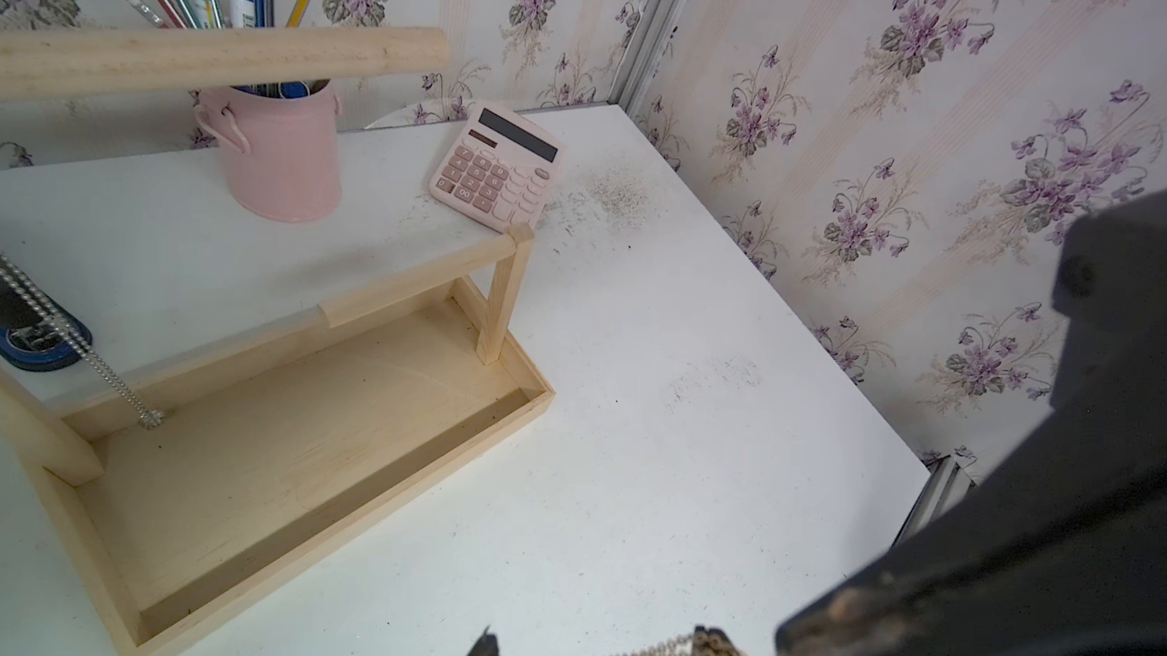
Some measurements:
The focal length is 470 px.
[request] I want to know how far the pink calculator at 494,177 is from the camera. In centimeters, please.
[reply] 54.2 centimeters
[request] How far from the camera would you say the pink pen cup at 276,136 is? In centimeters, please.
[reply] 36.9 centimeters
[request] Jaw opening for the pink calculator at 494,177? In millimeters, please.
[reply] 118 millimeters
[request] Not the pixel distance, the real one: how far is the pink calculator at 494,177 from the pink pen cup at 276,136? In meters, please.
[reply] 0.222 meters
